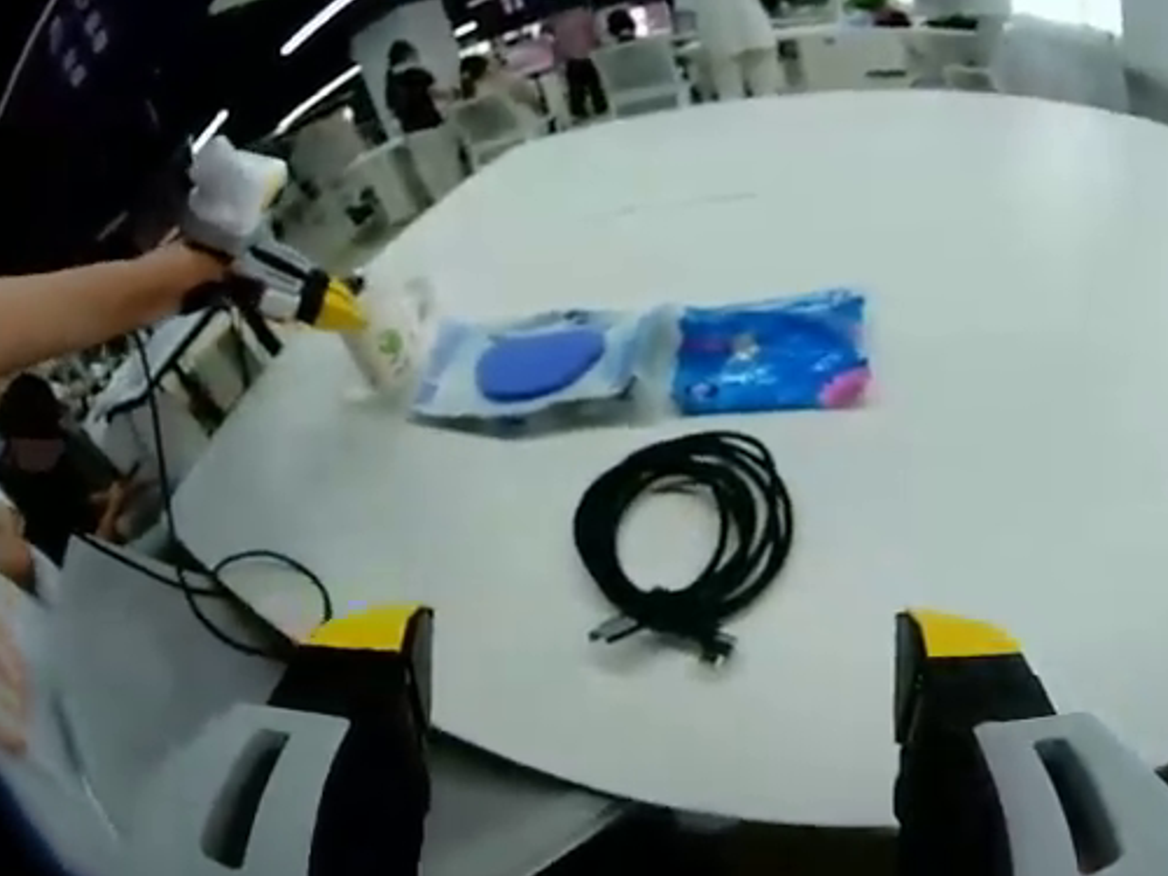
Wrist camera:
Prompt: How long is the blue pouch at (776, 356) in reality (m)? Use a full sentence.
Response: Measured end to end, the blue pouch at (776, 356) is approximately 0.12 metres.

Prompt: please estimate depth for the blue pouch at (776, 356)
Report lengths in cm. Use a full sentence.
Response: From the viewpoint of this photo, the blue pouch at (776, 356) is 31 centimetres away.

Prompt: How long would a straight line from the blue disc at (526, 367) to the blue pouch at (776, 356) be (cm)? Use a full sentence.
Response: The 3D distance between the blue disc at (526, 367) and the blue pouch at (776, 356) comes to 18 centimetres.

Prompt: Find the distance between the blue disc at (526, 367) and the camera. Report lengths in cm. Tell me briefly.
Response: The blue disc at (526, 367) sits 37 centimetres from the camera.

